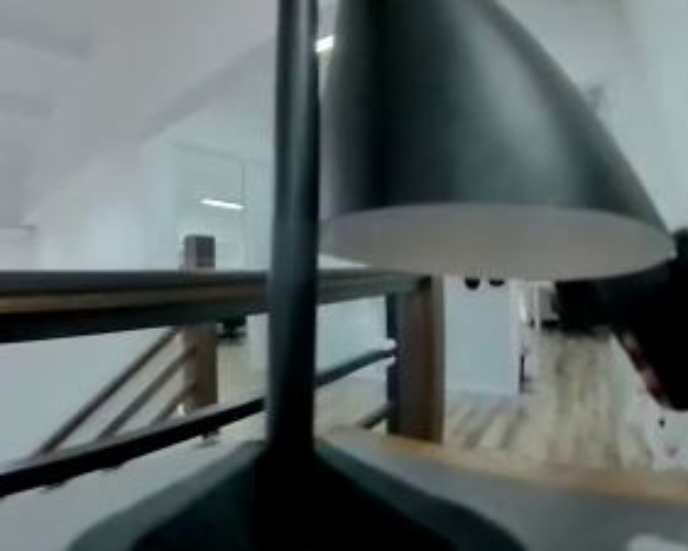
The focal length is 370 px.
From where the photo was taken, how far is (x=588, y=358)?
4039 mm

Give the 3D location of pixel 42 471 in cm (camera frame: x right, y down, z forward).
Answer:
(-33.4, 23.6, 31.2)

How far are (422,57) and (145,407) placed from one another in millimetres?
2194

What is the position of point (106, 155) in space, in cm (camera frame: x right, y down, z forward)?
(-220.0, -113.9, 290.7)

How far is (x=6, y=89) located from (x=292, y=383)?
523.8 centimetres

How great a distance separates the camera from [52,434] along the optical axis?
1359 millimetres

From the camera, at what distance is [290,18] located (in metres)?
0.085

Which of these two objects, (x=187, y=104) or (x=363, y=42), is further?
(x=187, y=104)

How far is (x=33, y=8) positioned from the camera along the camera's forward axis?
212.5 centimetres

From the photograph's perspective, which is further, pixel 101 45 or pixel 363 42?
pixel 101 45

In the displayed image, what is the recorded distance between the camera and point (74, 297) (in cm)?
32.6

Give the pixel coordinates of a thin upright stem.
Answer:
(292, 251)

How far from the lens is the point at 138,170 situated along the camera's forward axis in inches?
109.00

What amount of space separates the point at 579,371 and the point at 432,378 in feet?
10.665

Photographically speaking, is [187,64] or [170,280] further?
[187,64]

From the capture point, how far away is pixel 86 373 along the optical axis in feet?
5.103

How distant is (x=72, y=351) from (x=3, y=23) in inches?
132.10

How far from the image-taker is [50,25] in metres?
2.415
